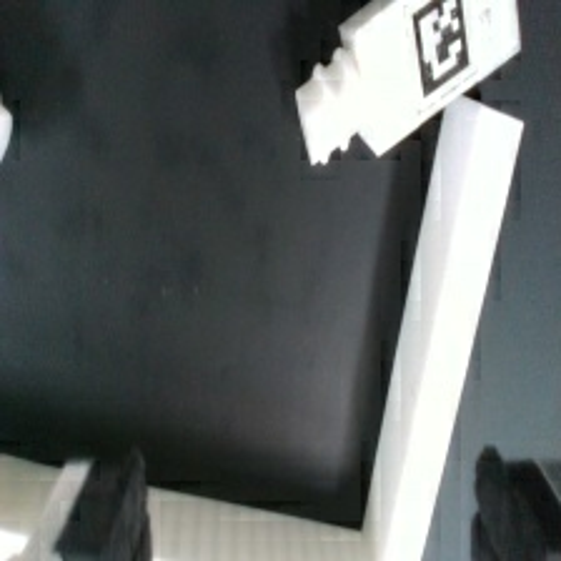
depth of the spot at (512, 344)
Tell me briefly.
I'd estimate 229 millimetres.
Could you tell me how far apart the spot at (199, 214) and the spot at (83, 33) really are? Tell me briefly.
66 millimetres or so.
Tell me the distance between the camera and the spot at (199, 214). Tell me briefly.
195 millimetres, roughly.
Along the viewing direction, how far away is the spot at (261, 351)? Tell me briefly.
213 millimetres.
